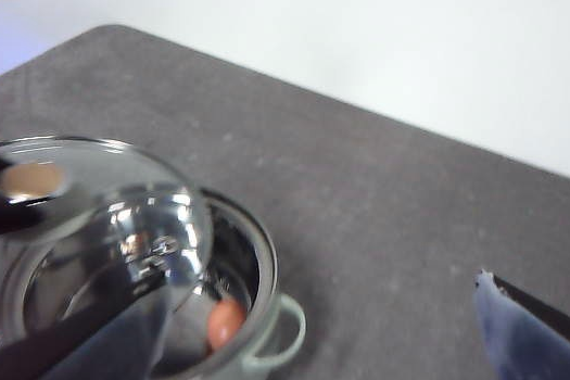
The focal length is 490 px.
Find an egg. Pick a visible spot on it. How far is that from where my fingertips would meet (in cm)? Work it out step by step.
Where the fingertips would meet: at (324, 282), depth ≈ 13.4 cm
Egg: at (226, 323), depth ≈ 46.2 cm
Ahead = object depth - fingertip depth = 46.2 - 13.4 = 32.8 cm
Right of the fingertips ≈ -9.2 cm
Down from the fingertips ≈ 10.1 cm
Straight-line distance = sqrt(ahead^2 + right^2 + down^2) = sqrt(32.8^2 + (-9.2)^2 + 10.1^2) = 35.5 cm
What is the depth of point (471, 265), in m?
0.66
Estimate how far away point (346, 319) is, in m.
0.58
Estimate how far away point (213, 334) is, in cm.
46.2
